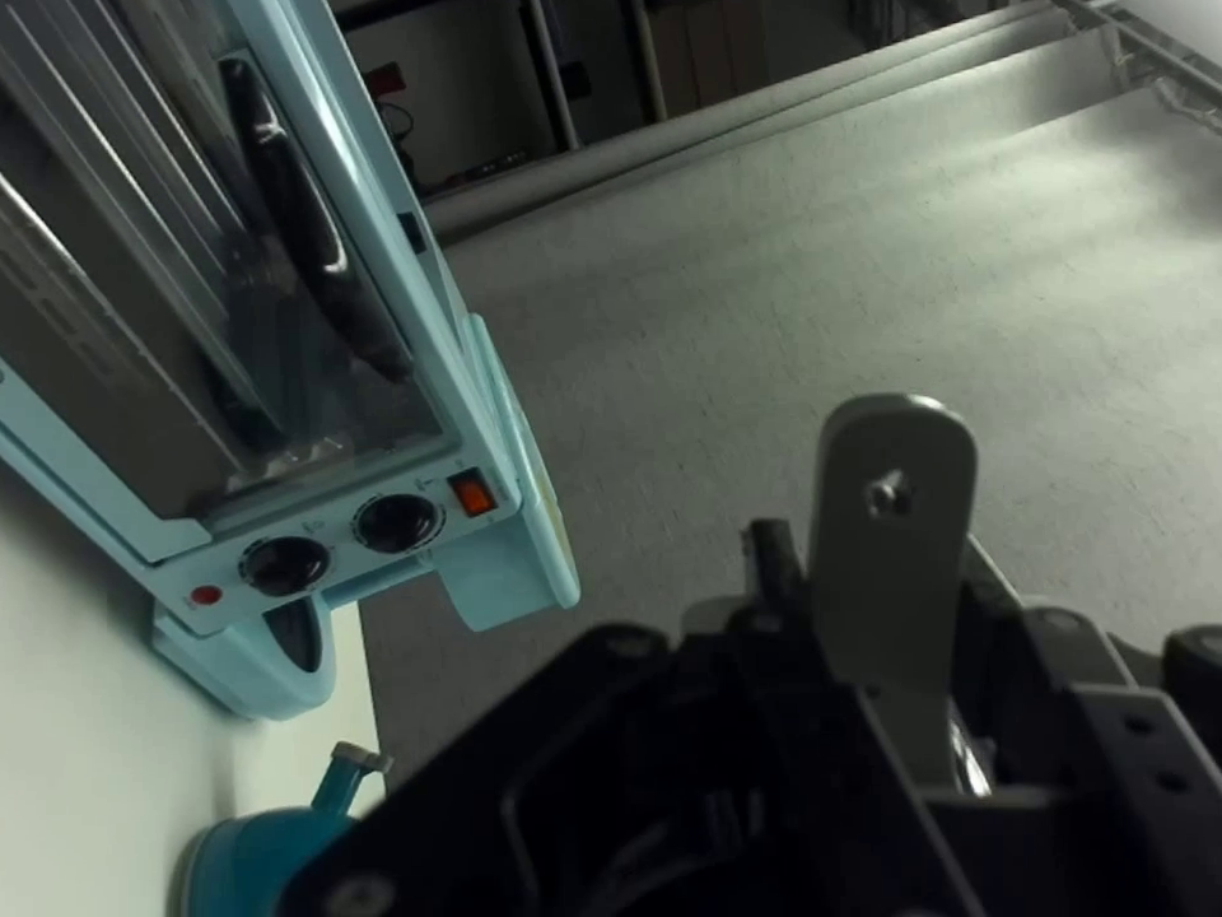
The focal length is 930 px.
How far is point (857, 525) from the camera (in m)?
0.141
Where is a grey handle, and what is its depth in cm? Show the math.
Pixel: (891, 548)
Opposite edges: (806, 579), (959, 590)
Size in the image = √((959 - 806)² + (590 - 579)²) = 153 px
Actual size ≈ 2.3 cm
Depth = focal length × actual size / size in the image = 930 × 2.3 / 153 = 14.0 cm
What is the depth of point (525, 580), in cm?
54.7
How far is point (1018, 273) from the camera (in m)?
1.454
